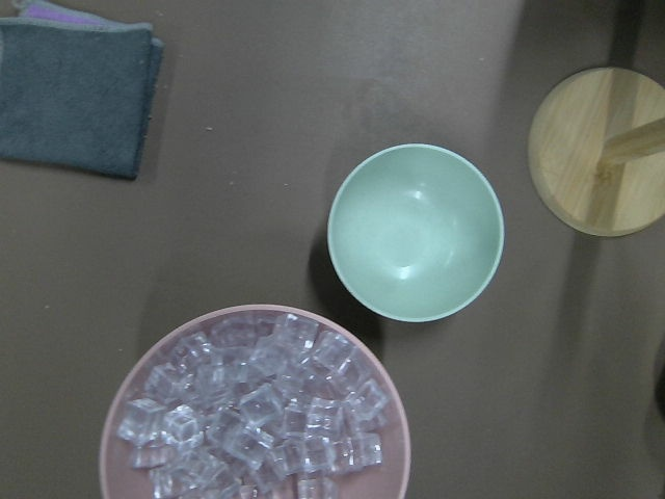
Q1. Please work out how wide the pale green bowl at [416, 232] is.
1. 13.4 cm
2. 3.3 cm
3. 5.2 cm
4. 8.4 cm
A1. 1

Q2. Tell me how far into the scene the pale green bowl at [416, 232] sits, measured from the camera.
1. 18.7 cm
2. 89.8 cm
3. 8.5 cm
4. 41.0 cm
A2. 4

